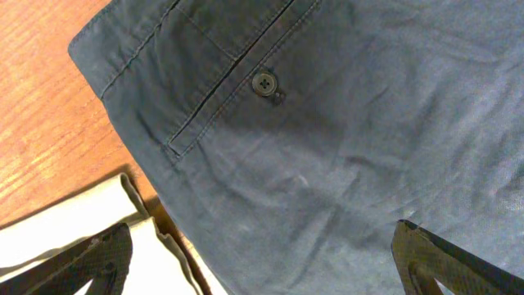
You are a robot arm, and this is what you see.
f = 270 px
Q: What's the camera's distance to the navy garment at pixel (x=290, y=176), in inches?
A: around 6.5 inches
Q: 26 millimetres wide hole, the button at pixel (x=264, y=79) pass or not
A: yes
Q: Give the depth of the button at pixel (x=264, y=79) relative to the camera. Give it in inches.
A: around 6.5 inches
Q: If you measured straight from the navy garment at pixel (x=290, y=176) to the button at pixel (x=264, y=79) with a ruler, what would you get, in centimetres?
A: around 6.3 centimetres
